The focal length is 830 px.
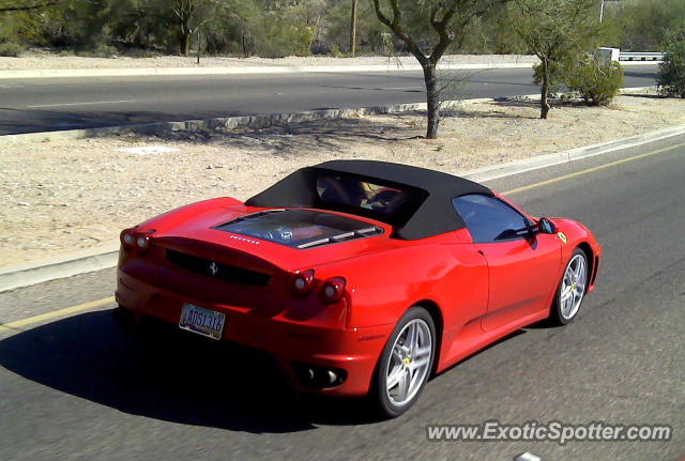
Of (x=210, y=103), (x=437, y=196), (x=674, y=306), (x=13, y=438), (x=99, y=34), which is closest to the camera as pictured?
(x=13, y=438)

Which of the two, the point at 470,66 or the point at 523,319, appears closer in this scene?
the point at 523,319

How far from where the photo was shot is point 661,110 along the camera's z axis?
28.7 m

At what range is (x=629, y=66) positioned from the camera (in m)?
59.4

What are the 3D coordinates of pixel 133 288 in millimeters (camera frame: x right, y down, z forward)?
(-1298, 358, 5156)

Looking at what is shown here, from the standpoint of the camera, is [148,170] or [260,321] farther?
[148,170]

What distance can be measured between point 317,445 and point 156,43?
140 ft

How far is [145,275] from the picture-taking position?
512 centimetres

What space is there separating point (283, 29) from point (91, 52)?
11979 millimetres

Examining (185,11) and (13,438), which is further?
(185,11)

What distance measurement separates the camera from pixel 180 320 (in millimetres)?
4883

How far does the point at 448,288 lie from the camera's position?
517cm

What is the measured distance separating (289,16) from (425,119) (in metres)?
37.4

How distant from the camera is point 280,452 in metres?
4.46

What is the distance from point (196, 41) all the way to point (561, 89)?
2254 centimetres

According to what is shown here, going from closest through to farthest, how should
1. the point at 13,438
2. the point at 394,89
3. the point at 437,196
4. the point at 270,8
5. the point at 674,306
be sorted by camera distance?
the point at 13,438
the point at 437,196
the point at 674,306
the point at 394,89
the point at 270,8

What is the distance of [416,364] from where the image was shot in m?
5.07

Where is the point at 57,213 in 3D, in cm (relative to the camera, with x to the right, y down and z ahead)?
(-339, -20, 988)

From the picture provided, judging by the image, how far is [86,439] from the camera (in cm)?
451

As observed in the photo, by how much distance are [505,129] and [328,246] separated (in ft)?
55.3

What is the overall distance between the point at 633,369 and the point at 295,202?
2.73 metres

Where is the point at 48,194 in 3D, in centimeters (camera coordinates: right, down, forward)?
(-381, -47, 1079)

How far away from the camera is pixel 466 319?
546cm
